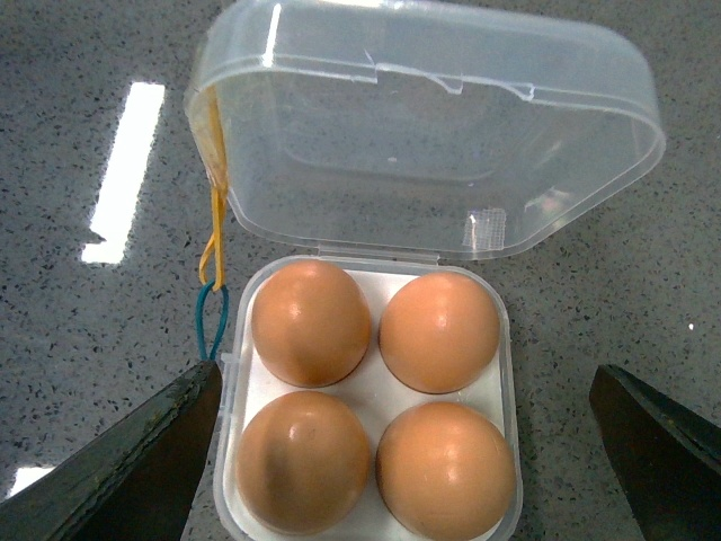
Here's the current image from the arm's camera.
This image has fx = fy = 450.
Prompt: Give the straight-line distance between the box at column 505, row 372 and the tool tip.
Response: 7.7 cm.

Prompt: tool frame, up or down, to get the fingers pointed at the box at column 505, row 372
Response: Down.

